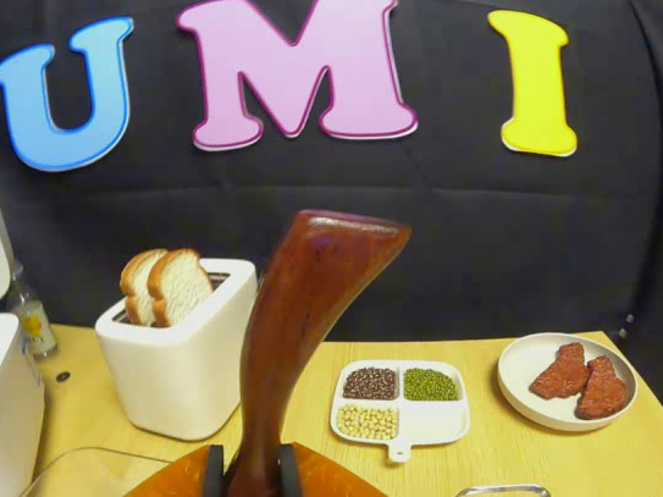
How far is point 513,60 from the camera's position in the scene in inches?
21.94

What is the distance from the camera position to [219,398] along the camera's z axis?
38.0 cm

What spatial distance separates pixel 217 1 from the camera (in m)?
0.525

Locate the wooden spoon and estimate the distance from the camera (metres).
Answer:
[296, 348], 0.101 metres

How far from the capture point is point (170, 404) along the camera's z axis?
1.147 ft

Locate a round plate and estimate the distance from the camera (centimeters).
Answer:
(567, 381), 40.8 centimeters

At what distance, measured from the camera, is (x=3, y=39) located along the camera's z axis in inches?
18.16

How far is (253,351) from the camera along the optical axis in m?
0.102

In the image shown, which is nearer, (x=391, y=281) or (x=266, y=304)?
(x=266, y=304)

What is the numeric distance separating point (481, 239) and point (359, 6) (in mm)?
484

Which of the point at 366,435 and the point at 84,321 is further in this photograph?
the point at 84,321

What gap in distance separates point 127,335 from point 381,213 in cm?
43.9

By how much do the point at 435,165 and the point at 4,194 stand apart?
2.668ft

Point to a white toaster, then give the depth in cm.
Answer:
(180, 360), 33.5 cm

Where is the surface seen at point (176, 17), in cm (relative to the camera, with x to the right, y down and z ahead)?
(-23.6, -45.9, 52.7)

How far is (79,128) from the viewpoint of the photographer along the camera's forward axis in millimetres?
560

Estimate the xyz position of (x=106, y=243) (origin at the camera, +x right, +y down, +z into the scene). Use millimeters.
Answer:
(-406, -15, 633)

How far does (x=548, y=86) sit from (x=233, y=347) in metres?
0.701

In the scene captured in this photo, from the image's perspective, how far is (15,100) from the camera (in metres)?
0.516
